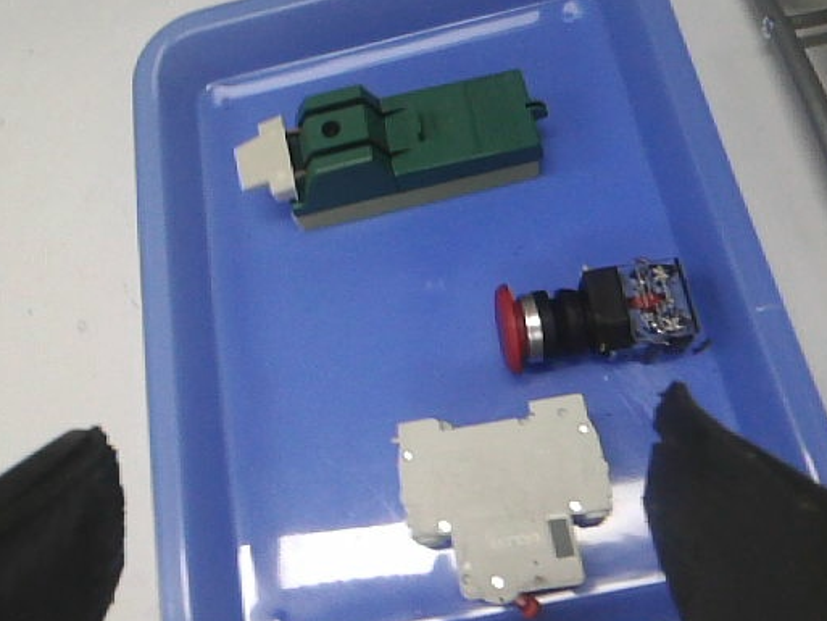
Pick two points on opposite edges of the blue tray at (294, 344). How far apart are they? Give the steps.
Real size ≈ 26.1 cm
Edges: (148, 374), (768, 271)
Size in pixels = √((768 - 148)² + (374 - 271)²) = 628 px
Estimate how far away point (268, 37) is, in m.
0.41
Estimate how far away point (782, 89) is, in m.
0.38
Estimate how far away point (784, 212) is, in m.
0.35
